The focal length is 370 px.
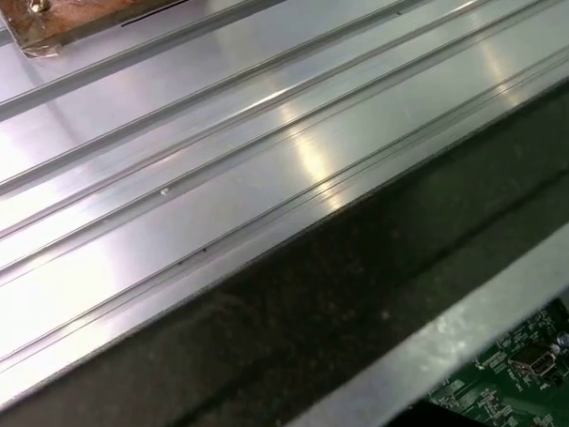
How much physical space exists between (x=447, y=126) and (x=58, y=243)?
23.7cm

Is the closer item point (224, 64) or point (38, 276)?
point (38, 276)

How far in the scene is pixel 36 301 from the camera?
0.187 m

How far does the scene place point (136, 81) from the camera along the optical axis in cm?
20.9

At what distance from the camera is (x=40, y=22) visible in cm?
19.7

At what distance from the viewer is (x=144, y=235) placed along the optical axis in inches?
7.85

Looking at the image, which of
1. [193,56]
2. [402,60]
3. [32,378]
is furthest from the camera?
[402,60]

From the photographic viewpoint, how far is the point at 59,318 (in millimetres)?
188

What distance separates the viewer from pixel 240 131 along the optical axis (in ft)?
0.706

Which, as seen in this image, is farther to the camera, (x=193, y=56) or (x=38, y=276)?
(x=193, y=56)

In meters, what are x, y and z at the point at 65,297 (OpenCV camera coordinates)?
(-0.113, 0.044, 0.189)

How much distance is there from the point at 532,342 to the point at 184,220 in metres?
0.198

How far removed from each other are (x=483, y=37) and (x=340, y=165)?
139mm

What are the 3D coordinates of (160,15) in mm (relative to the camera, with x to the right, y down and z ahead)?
(-73, -116, 215)

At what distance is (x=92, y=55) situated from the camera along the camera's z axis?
0.206 m

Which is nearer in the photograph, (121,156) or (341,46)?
(121,156)

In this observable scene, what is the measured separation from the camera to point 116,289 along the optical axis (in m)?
0.194

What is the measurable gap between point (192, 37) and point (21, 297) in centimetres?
17.0

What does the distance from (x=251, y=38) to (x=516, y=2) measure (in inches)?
7.47

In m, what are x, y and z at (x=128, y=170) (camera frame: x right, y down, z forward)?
(-0.085, -0.024, 0.202)

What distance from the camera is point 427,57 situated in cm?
24.1

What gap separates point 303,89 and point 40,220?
0.163 m

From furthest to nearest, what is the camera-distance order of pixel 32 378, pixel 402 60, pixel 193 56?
pixel 402 60, pixel 193 56, pixel 32 378
